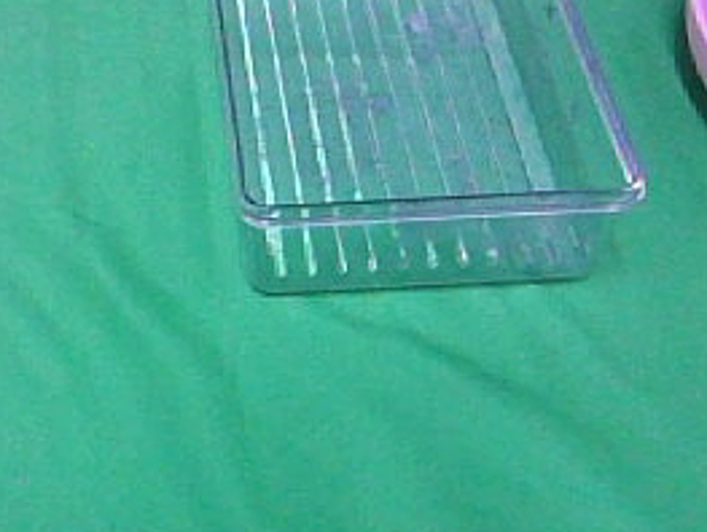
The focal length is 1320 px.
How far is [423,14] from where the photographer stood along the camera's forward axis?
571 millimetres

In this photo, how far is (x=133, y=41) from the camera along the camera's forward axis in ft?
1.784

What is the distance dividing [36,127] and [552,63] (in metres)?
0.199

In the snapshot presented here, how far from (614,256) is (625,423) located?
0.236ft

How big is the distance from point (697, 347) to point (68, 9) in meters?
0.285

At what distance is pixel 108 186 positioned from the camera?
1.605 ft

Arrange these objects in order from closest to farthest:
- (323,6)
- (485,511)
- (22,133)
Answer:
1. (485,511)
2. (22,133)
3. (323,6)

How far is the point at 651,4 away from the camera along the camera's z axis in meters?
0.590

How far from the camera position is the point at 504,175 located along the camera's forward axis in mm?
512

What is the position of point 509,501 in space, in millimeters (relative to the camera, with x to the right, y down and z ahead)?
(48, 73, 421)

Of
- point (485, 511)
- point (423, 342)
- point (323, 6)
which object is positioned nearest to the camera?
point (485, 511)

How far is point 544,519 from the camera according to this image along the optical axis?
0.418 metres

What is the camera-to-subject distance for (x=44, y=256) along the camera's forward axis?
1.522ft

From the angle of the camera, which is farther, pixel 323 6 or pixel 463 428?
pixel 323 6

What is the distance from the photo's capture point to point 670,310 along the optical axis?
1.571ft

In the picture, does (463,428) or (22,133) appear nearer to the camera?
(463,428)

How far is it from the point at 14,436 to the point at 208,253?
10.0cm

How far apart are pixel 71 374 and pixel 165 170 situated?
100 millimetres

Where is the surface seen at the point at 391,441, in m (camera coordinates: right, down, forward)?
(0.012, 0.057, 0.430)

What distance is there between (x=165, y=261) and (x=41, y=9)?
0.492ft

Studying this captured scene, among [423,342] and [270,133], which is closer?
[423,342]

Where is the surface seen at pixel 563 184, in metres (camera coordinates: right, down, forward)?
(0.077, -0.031, 0.510)

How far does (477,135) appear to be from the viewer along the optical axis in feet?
1.722
